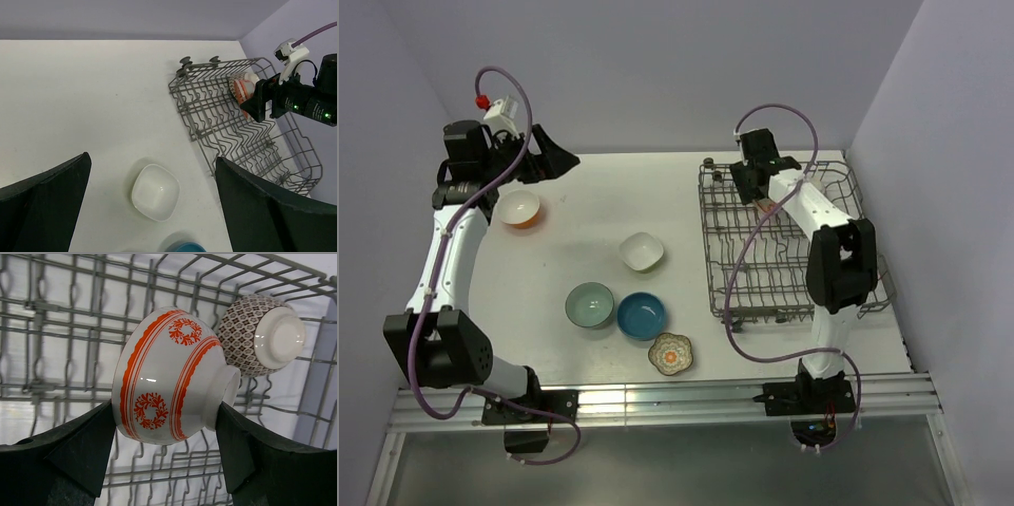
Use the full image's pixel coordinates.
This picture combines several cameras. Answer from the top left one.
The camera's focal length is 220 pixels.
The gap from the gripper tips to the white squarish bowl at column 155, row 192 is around 343 mm.
